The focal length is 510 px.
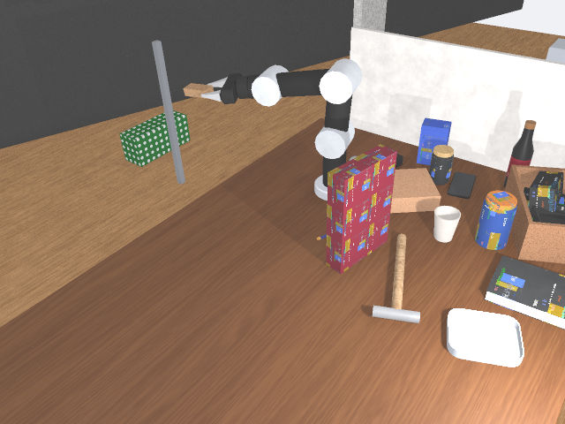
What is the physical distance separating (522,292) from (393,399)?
17.48 inches

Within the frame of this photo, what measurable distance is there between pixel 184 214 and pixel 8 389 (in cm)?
69.0

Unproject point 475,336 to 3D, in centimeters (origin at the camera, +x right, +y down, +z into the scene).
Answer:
(44.4, 28.5, 117.4)

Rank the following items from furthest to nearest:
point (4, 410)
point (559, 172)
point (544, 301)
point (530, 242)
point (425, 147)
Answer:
point (425, 147) > point (559, 172) > point (530, 242) > point (544, 301) > point (4, 410)

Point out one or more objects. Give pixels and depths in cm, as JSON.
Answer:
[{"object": "hammer", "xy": [397, 290], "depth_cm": 127.0}, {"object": "cup", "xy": [443, 226], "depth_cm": 141.3}, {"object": "tray", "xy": [485, 337], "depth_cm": 116.9}, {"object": "box", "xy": [432, 138], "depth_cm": 173.2}]

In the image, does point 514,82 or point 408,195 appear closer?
point 408,195

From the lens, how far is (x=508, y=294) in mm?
1237

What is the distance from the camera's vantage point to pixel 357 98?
225.6 cm

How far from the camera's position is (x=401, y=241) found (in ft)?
4.665

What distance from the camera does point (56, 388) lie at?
1102mm

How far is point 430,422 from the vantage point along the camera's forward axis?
3.307 feet

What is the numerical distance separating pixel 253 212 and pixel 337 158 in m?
0.310

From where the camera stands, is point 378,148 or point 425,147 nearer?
point 378,148

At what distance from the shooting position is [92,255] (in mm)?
2630

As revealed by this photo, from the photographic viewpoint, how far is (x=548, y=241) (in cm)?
133.3

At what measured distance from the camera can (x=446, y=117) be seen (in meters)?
2.039

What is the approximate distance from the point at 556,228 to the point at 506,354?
38.6 centimetres

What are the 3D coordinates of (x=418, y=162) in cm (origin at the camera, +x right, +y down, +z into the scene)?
(48.2, -17.3, 180.4)
